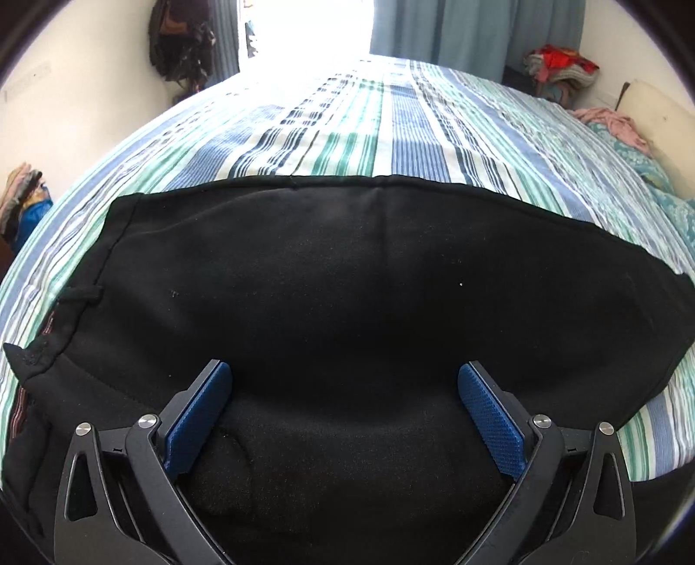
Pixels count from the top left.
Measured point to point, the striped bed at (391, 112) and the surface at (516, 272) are 30 cm apart.
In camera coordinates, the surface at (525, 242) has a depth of 15 cm.
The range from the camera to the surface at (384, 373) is 10 cm.
